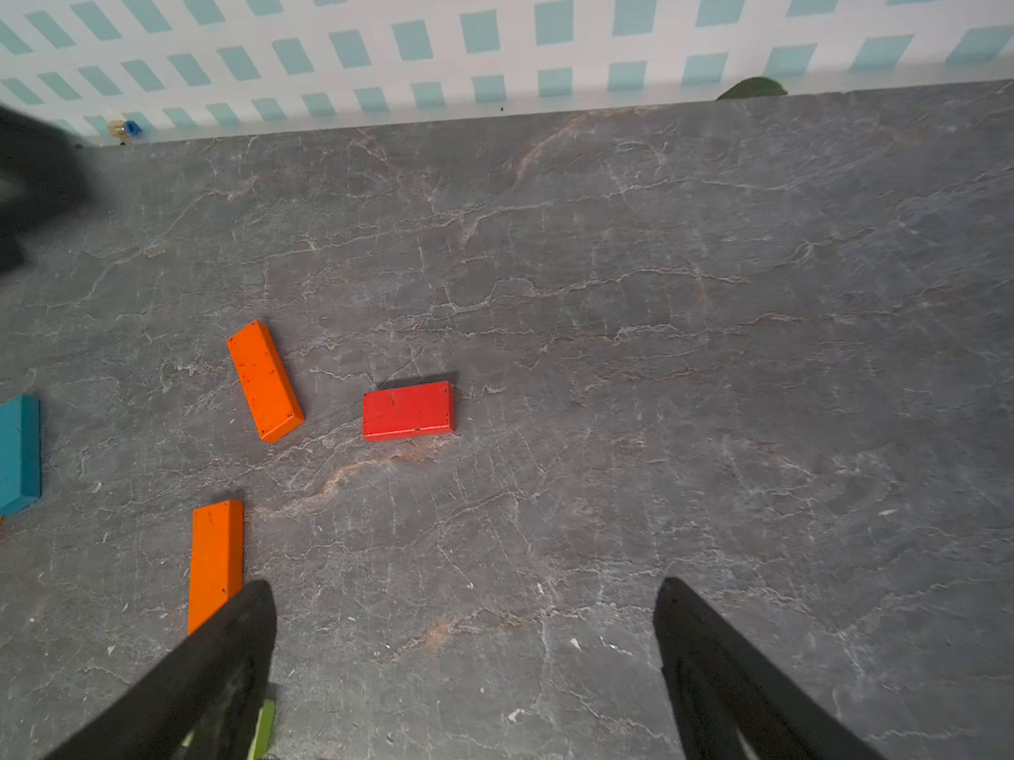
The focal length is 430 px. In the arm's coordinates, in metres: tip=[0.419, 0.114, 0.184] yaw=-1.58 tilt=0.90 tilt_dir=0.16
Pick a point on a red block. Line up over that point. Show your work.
Red block: pixel (405, 412)
Where the gripper would land: (530, 590)
Offset right in the picture ≈ -0.075 m
Offset up in the picture ≈ 0.100 m
Picture right, in the arm's axes = (cos(yaw), sin(yaw)) = (cos(-1.58), sin(-1.58)) = (-0.009, -1.000)
Picture up, in the arm's axes = (-sin(yaw), cos(yaw)) = (1.000, -0.009)
Move = offset right × picture right + offset up × picture up = -0.075 × (-0.009, -1.000) + 0.100 × (1.000, -0.009) = (0.101, 0.074) m
Target = tip + move = (0.419, 0.114) + (0.101, 0.074) = (0.520, 0.188) m
Length of the move = √(0.101² + 0.074²) = 0.125 m
Lined up before moving (within 0.02 m)? 0.125 ≥ 0.02, so no
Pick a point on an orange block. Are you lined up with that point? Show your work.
Orange block: pixel (256, 359)
Where the gripper would land: (530, 590)
Offset right in the picture ≈ -0.199 m
Offset up in the picture ≈ 0.149 m
Picture right, in the arm's axes = (cos(yaw), sin(yaw)) = (cos(-1.58), sin(-1.58)) = (-0.009, -1.000)
Picture up, in the arm's axes = (-sin(yaw), cos(yaw)) = (1.000, -0.009)
Move = offset right × picture right + offset up × picture up = -0.199 × (-0.009, -1.000) + 0.149 × (1.000, -0.009) = (0.151, 0.198) m
Target = tip + move = (0.419, 0.114) + (0.151, 0.198) = (0.570, 0.312) m
Length of the move = √(0.151² + 0.198²) = 0.249 m
Lined up (within 0.02 m)? 0.249 ≥ 0.02, so no
